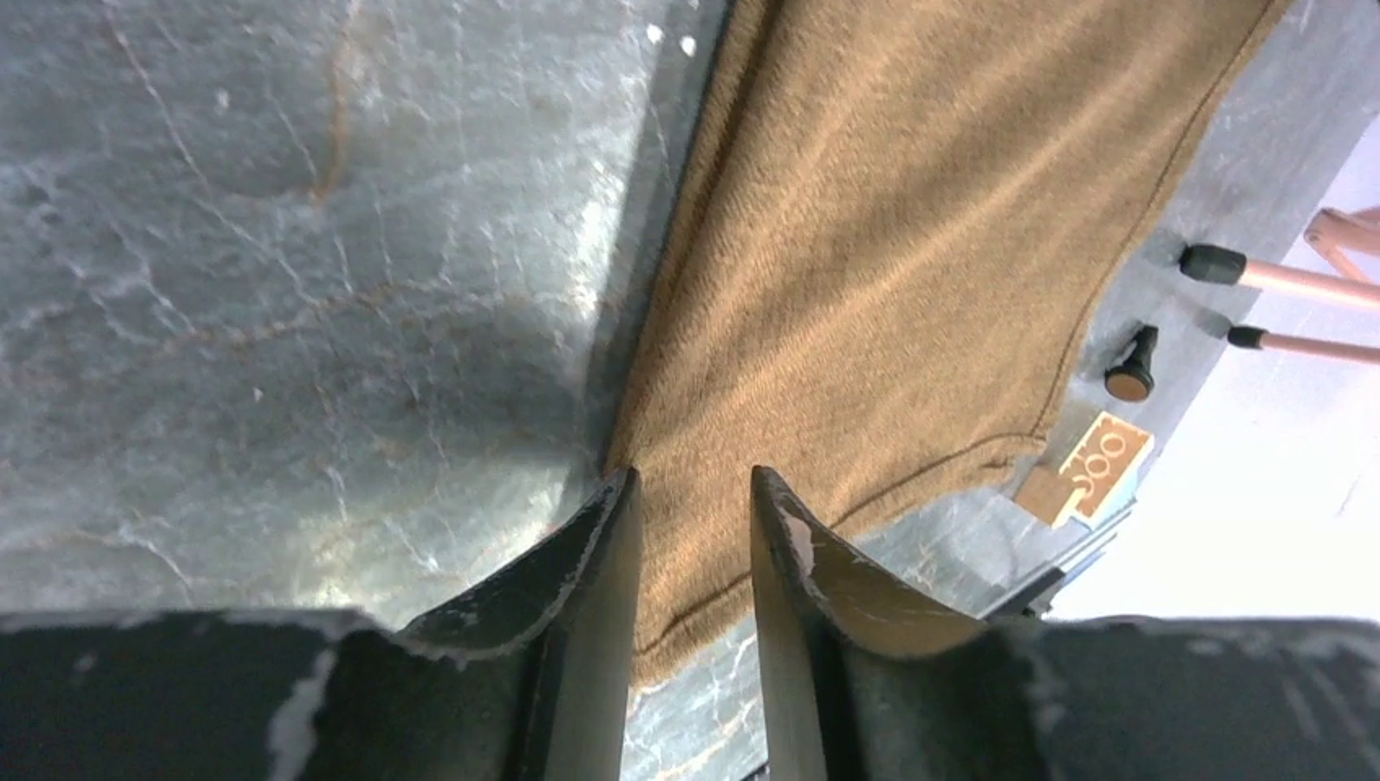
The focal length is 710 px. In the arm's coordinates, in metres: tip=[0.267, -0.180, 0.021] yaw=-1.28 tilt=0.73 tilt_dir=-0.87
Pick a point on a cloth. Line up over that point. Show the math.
Cloth: at (941, 153)
Spot straight below the gripper: (659, 454)
Offset right in the picture ≈ 0.086 m
Offset up in the picture ≈ 0.050 m
Picture right, in the arm's axes = (cos(yaw), sin(yaw)) = (cos(-1.28), sin(-1.28)) = (0.287, -0.958)
Picture up, in the arm's axes = (-sin(yaw), cos(yaw)) = (0.958, 0.287)
Move = offset right × picture right + offset up × picture up = 0.086 × (0.287, -0.958) + 0.050 × (0.958, 0.287) = (0.073, -0.068) m
Target = tip + move = (0.267, -0.180) + (0.073, -0.068) = (0.340, -0.248) m
Length of the move = √(0.073² + (-0.068)²) = 0.100 m
Already lined up (within 0.02 m)? 0.100 ≥ 0.02, so no
